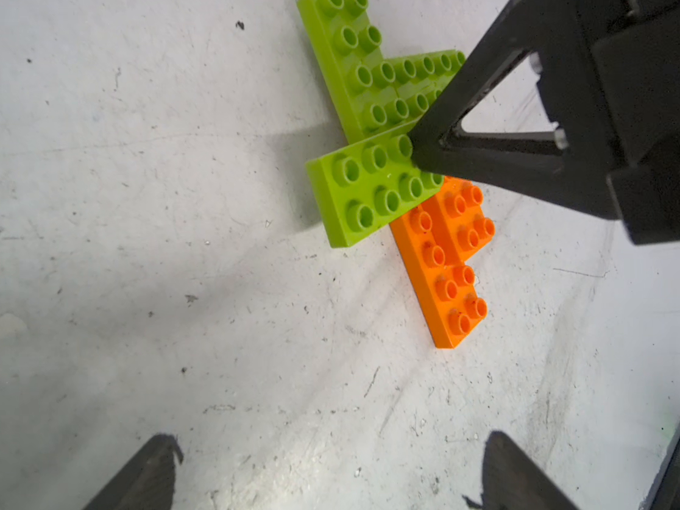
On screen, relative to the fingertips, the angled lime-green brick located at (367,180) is higher.
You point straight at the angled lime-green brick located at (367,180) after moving 0.9 inches to the right and 1.2 inches up.
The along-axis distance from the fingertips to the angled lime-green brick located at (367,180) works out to 3.2 inches.
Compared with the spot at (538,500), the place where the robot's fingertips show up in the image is higher.
